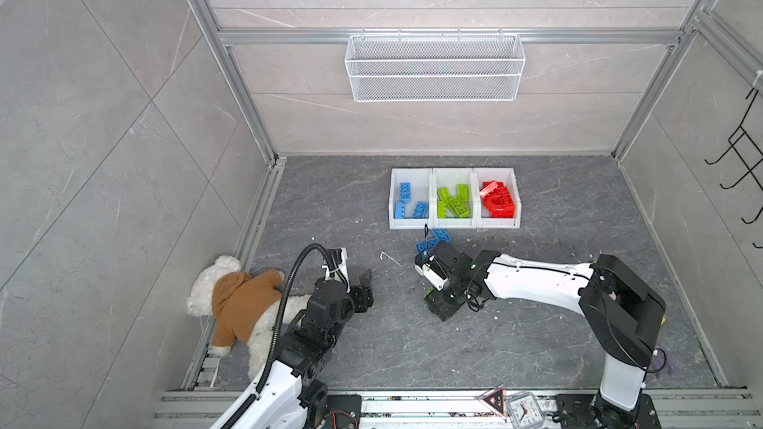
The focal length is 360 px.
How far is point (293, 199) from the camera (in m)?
1.118
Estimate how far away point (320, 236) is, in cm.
103.3
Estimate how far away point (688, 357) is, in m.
0.830
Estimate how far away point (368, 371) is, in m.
0.808
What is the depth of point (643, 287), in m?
0.507
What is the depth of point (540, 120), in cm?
117.0
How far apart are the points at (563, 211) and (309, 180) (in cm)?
79.4
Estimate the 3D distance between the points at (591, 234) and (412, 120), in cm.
63.7
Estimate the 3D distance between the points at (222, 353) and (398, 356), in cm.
39.2
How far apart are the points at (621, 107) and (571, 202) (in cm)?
33.8
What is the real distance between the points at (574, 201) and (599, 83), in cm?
35.4
